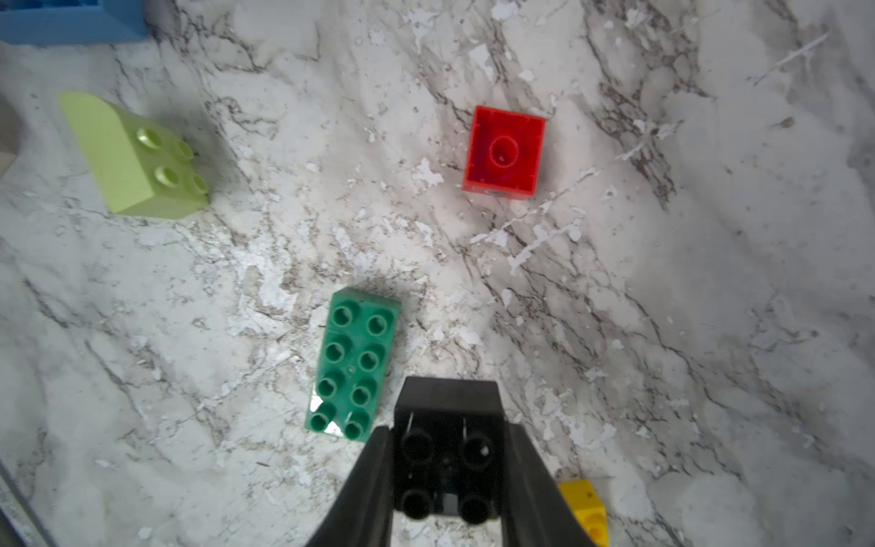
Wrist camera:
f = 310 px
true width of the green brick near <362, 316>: 0.031 m.
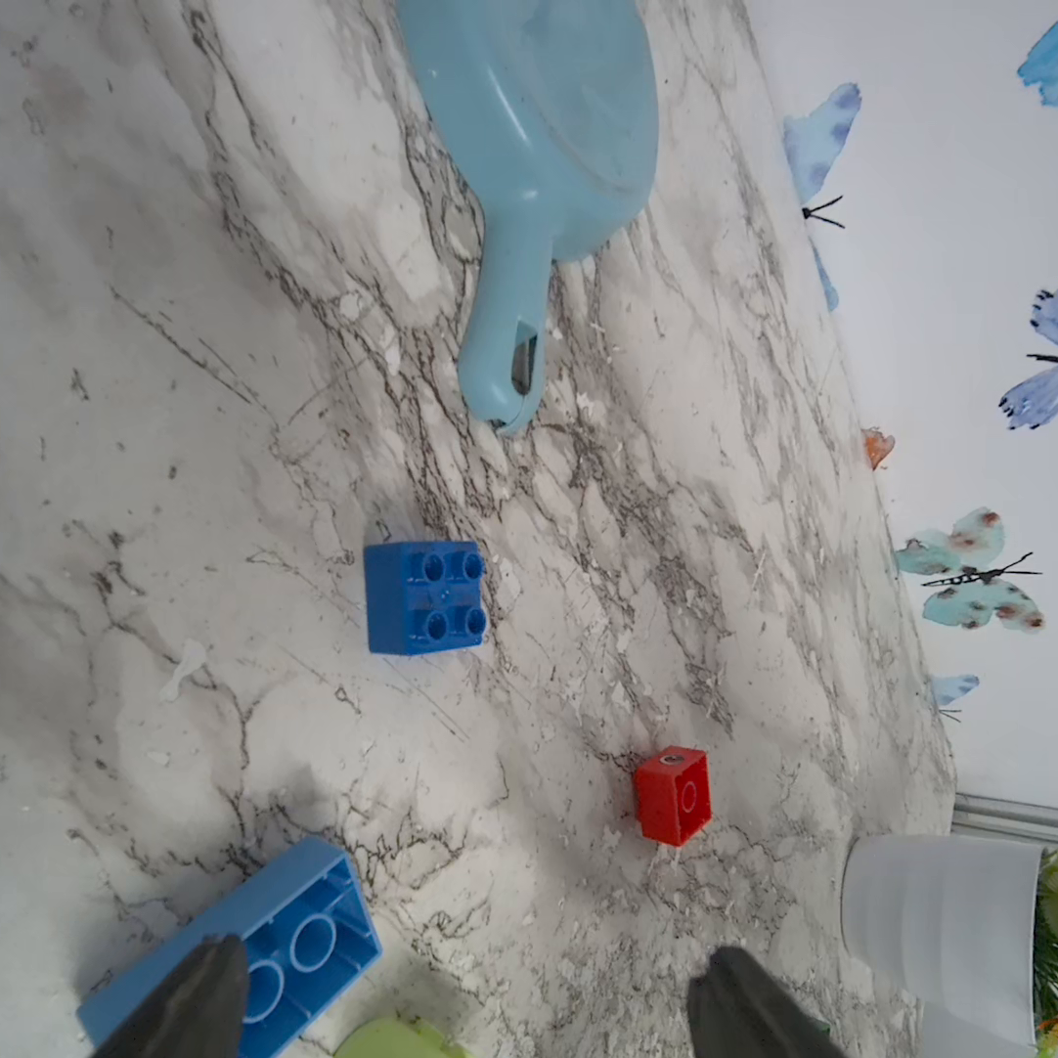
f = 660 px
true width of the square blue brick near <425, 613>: 0.036 m.
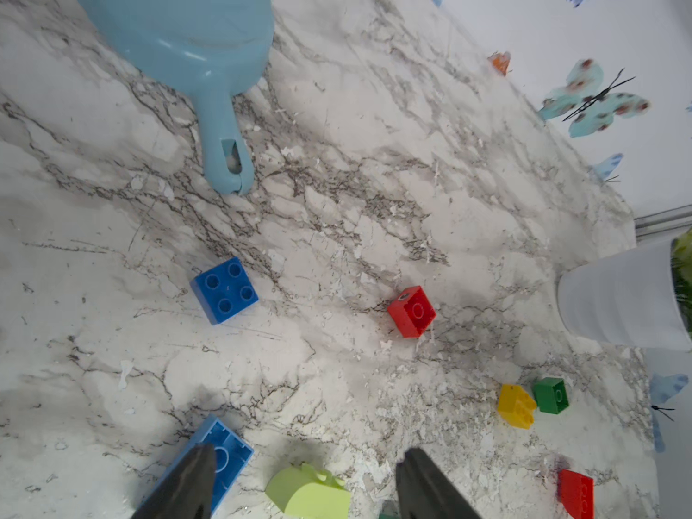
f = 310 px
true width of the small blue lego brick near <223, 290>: 0.034 m.
